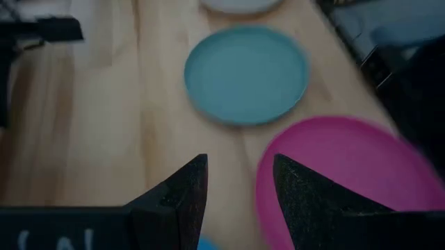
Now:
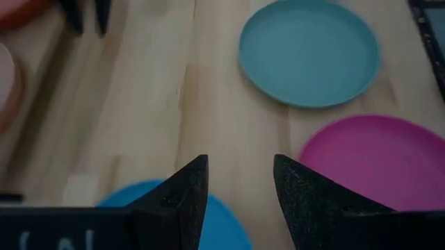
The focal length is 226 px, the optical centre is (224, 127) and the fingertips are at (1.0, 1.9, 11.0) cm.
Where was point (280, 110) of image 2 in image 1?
[235, 131]
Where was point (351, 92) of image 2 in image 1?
[291, 101]
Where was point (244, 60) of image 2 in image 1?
[192, 93]
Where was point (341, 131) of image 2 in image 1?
[291, 137]
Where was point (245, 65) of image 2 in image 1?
[194, 97]
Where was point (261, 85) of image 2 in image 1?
[212, 113]
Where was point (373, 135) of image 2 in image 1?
[319, 135]
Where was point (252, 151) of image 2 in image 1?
[216, 174]
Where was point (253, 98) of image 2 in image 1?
[208, 126]
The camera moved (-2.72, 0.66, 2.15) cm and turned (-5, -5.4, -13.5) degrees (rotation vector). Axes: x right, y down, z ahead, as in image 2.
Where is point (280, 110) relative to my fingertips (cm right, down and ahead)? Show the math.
Same point in image 1: (235, 131)
Lens distortion: small
Without the rotation = (235, 131) rotated by (5, 5.4, 13.5) degrees = (257, 116)
Parallax in x = 257 - 280 = -23 px
Pixels from centre = 257 - 224 = 33 px
Depth = (focal length * move right - pixels from centre * move ahead) / parallax = (226 * (-2.72) - 33 * 2.15) / (-23) = (-614.72 - 70.95) / (-23) = -685.67 / (-23) = 29.8 cm
Right of the camera = (x - centre x) * depth / focal length = (280 - 224) * 29.8 / 226 = 7.4 cm
Down from the camera = (y - centre y) * depth / focal length = (110 - 127) * 29.8 / 226 = -2.2 cm
From the fingertips = (right, down, depth) - fingertips = (7.4, -2.2, 29.8) - (1.0, 1.9, 11.0) = (6.4, -4.1, 18.8) cm
Between the fingers? no
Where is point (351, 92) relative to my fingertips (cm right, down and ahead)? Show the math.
Same point in image 1: (291, 101)
Lens distortion: small
Without the rotation = (291, 101) rotated by (5, 5.4, 13.5) degrees = (322, 99)
Parallax in x = 322 - 351 = -29 px
Pixels from centre = 322 - 224 = 98 px
Depth = (focal length * move right - pixels from centre * move ahead) / parallax = (226 * (-2.72) - 98 * 2.15) / (-29) = (-614.72 - 210.7) / (-29) = -825.42 / (-29) = 28.5 cm
Right of the camera: about 16.2 cm
Down from the camera: about -4.4 cm
From the fingertips = (right, down, depth) - fingertips = (16.2, -4.4, 28.5) - (1.0, 1.9, 11.0) = (15.2, -6.3, 17.5) cm
Between the fingers? no
